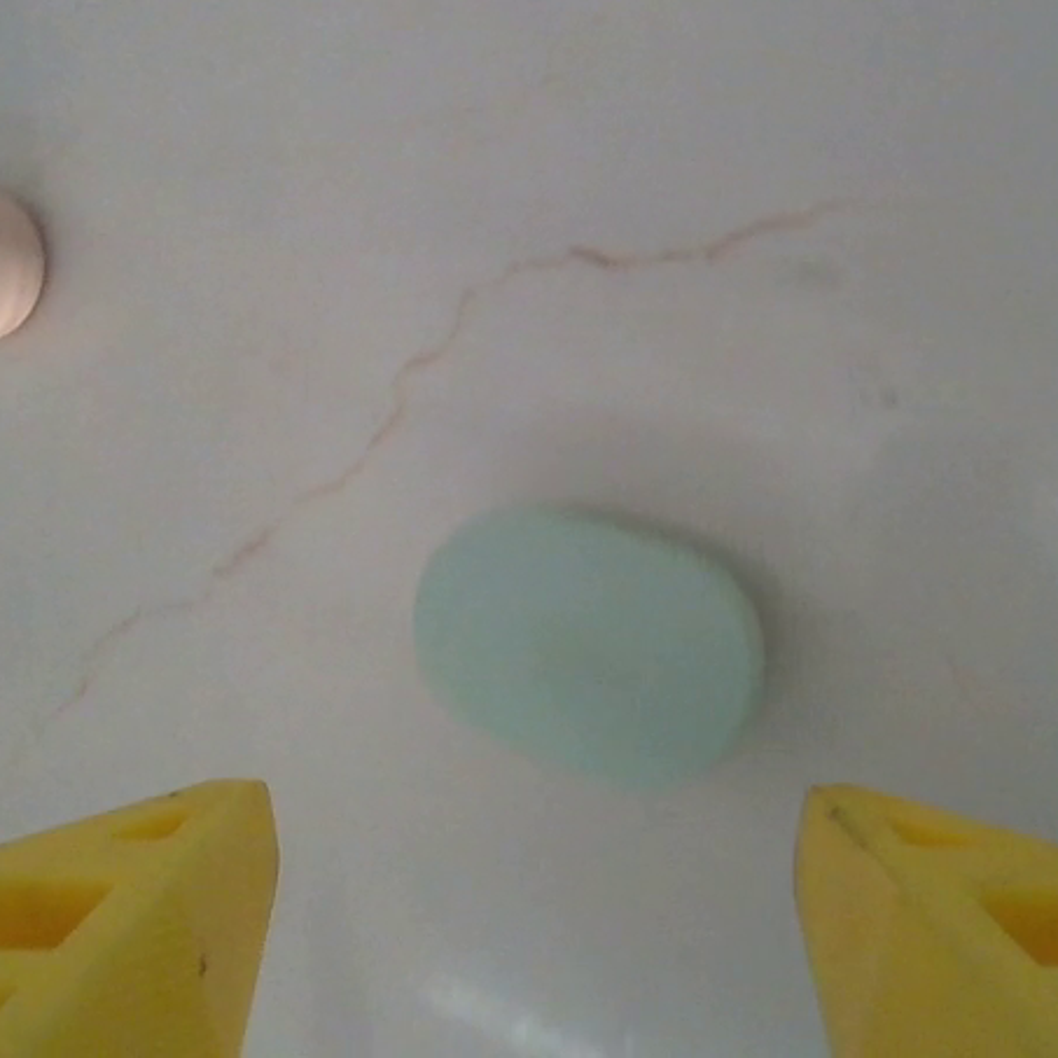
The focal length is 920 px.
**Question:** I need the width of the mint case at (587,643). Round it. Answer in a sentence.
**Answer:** The span of the mint case at (587,643) from edge to edge is 0.04 m.

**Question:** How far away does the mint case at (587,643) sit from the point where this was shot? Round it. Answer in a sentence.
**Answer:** Seen from the camera, the mint case at (587,643) lies at a depth of 0.15 m.

